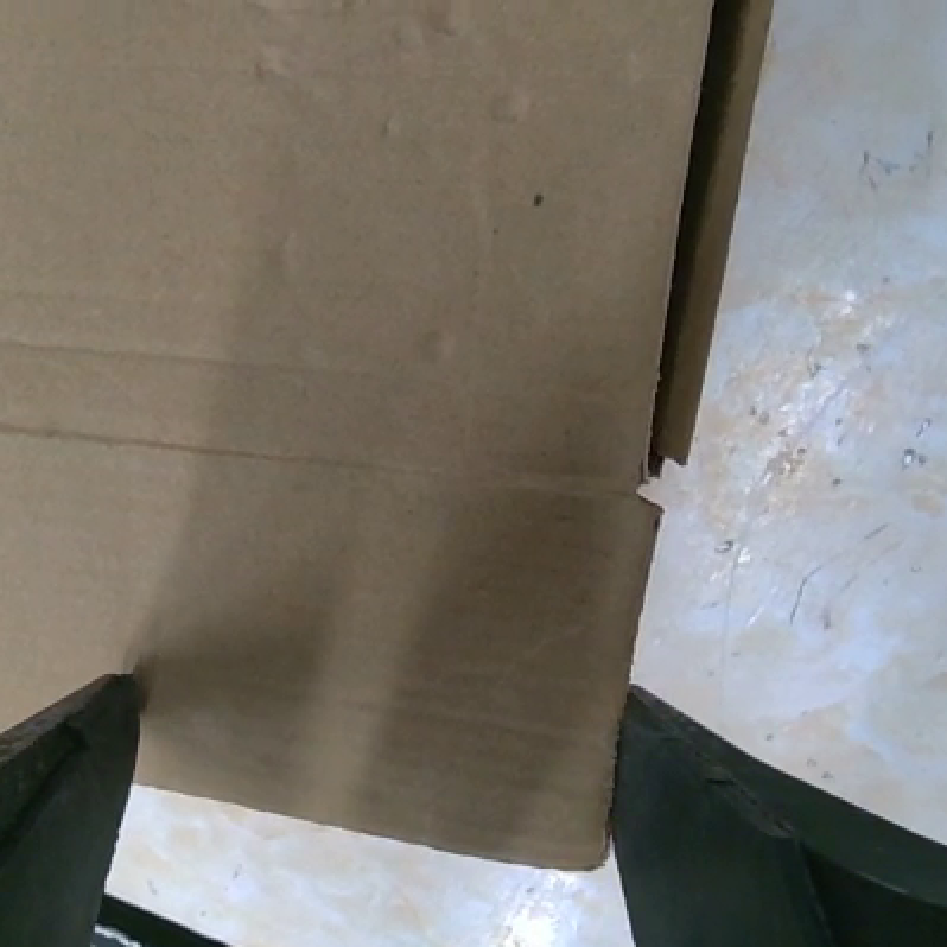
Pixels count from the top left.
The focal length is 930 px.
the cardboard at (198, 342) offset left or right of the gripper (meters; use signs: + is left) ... +0.022
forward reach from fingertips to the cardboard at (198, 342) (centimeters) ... 2.8
